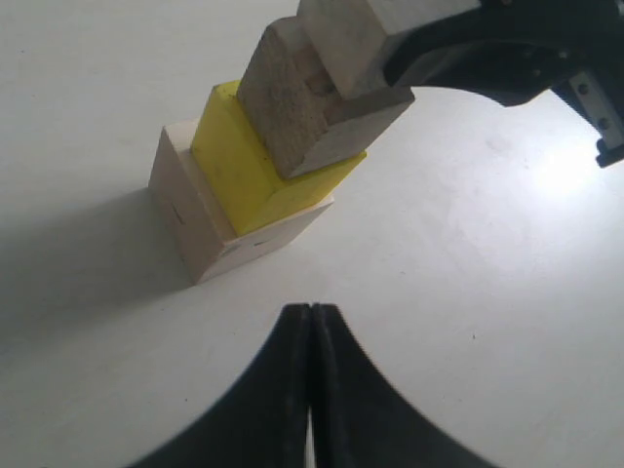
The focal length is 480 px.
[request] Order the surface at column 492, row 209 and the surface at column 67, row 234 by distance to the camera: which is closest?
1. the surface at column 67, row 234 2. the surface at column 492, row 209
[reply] 1
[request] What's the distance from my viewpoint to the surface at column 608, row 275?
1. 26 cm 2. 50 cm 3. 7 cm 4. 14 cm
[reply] 2
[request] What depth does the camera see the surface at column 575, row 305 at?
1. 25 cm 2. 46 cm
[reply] 2
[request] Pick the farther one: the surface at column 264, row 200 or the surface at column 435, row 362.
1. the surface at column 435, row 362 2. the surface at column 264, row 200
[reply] 1
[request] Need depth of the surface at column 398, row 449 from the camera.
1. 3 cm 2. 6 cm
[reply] 2
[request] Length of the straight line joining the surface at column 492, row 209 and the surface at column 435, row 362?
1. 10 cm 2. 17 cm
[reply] 2
